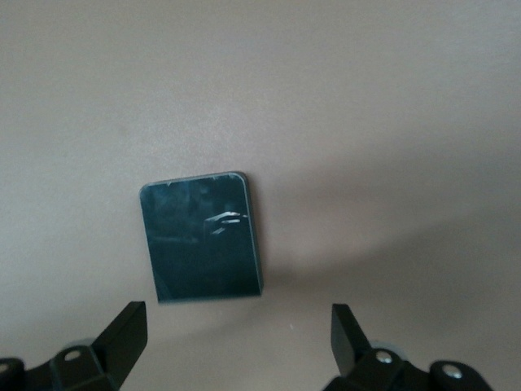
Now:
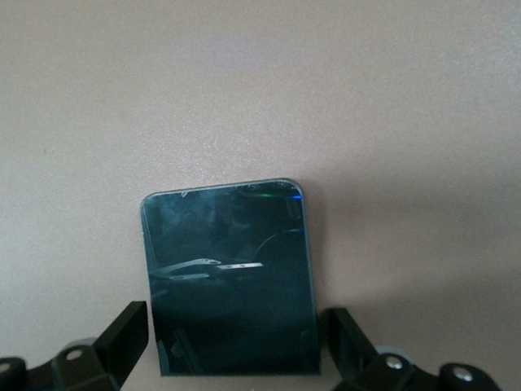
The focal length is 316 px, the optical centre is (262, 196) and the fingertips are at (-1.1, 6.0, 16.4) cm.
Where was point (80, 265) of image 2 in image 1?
[96, 235]
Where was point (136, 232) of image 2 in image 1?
[136, 210]
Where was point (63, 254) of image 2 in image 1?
[83, 229]
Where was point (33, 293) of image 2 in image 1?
[63, 257]
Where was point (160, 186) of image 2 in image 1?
[151, 178]
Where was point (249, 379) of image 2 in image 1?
[217, 302]
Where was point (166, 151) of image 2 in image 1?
[154, 153]
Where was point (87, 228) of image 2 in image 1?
[99, 209]
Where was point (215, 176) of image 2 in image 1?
[189, 170]
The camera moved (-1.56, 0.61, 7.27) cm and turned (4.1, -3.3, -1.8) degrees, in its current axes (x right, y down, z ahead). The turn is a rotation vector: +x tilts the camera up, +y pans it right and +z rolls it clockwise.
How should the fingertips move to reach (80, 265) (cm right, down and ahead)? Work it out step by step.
Match in image 1: (96, 235)
Lens distortion: small
Without the rotation = (96, 235) rotated by (-4.1, 3.3, 1.8) degrees = (115, 252)
Parallax in x = 115 - 80 = 35 px
Pixels from centre = 115 - 262 = -147 px
Depth = (focal length * move right - pixels from centre * move ahead) / parallax = (316 * (-1.56) - (-147) * 7.27) / 35 = (-492.96 - (-1068.69)) / 35 = 575.73 / 35 = 16.4 cm
Right of the camera = (x - centre x) * depth / focal length = (80 - 262) * 16.4 / 316 = -9.4 cm
Down from the camera = (y - centre y) * depth / focal length = (265 - 196) * 16.4 / 316 = 3.6 cm
Offset = (right, down, depth) - fingertips = (-9.4, 3.6, 16.4) - (-1.1, 6.0, 16.4) = (-8.3, -2.4, 0.0) cm
If I closed now, would that point be between the fingertips? no
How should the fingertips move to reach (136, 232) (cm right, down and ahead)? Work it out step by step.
Match in image 1: (136, 210)
Lens distortion: small
Without the rotation = (136, 210) rotated by (-4.1, 3.3, 1.8) degrees = (155, 229)
Parallax in x = 155 - 136 = 19 px
Pixels from centre = 155 - 262 = -107 px
Depth = (focal length * move right - pixels from centre * move ahead) / parallax = (316 * (-1.56) - (-107) * 7.27) / 19 = (-492.96 - (-777.89)) / 19 = 284.93 / 19 = 15.0 cm
Right of the camera = (x - centre x) * depth / focal length = (136 - 262) * 15.0 / 316 = -6.0 cm
Down from the camera = (y - centre y) * depth / focal length = (232 - 196) * 15.0 / 316 = 1.7 cm
Offset = (right, down, depth) - fingertips = (-6.0, 1.7, 15.0) - (-1.1, 6.0, 16.4) = (-4.9, -4.3, -1.4) cm
If I closed now, would that point be between the fingertips? no
